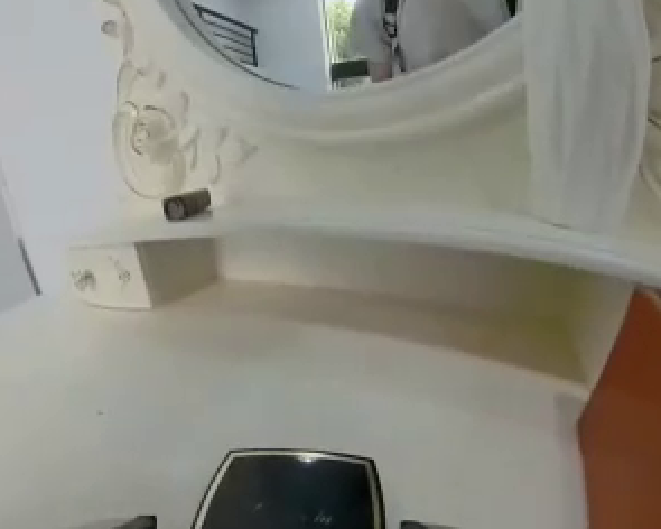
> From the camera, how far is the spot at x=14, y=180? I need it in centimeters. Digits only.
79
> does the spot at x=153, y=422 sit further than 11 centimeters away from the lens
Yes
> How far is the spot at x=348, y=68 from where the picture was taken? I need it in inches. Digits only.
12
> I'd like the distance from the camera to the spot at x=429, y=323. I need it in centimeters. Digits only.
27
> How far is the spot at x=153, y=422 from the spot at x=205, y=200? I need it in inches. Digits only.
9
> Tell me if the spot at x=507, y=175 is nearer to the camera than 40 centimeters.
Yes
